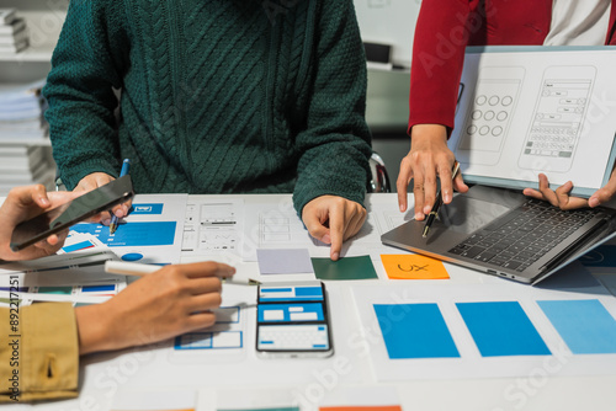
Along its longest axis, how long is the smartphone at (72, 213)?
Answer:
16.2 cm
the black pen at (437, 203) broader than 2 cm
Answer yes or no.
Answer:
no
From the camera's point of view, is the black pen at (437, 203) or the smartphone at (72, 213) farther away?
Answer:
the black pen
